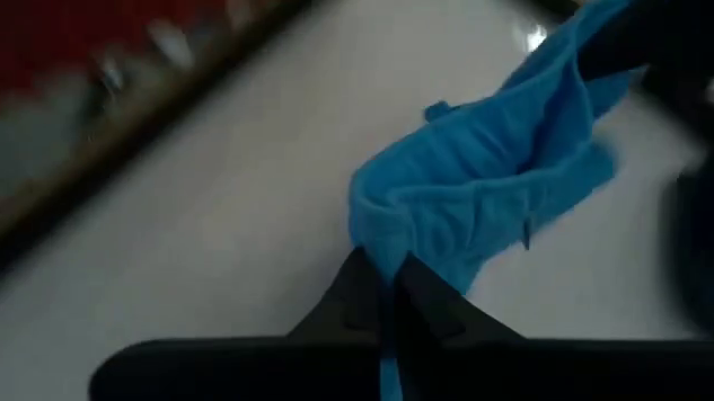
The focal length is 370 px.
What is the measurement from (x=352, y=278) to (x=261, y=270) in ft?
0.576

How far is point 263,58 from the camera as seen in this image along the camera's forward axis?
30.4cm

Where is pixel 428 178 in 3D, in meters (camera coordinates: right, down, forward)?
(0.027, -0.008, 0.138)

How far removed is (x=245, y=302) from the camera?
0.769 feet

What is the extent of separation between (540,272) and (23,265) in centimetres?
36.3

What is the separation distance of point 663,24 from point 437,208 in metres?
0.164

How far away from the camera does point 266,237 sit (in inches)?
9.98

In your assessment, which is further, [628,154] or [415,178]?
[628,154]

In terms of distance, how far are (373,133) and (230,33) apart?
5.62 inches

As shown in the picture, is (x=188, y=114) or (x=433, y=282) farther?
(x=188, y=114)

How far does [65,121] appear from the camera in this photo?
0.240 meters

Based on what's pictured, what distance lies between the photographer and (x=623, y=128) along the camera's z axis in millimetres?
412

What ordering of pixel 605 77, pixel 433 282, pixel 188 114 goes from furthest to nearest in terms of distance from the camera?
pixel 188 114
pixel 605 77
pixel 433 282

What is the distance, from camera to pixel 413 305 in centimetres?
7.4

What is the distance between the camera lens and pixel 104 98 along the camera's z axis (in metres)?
0.252

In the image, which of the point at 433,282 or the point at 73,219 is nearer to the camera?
the point at 433,282

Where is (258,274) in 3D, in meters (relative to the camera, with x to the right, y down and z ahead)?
(-0.065, 0.049, 0.243)

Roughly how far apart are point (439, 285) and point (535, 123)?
0.102m

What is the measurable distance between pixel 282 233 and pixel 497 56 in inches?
11.92

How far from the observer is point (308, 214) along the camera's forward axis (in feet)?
0.880

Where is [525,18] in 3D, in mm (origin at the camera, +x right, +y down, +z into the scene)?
(200, -216, 430)

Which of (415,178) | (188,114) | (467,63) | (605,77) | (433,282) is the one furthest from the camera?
(467,63)

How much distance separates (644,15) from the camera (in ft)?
0.589
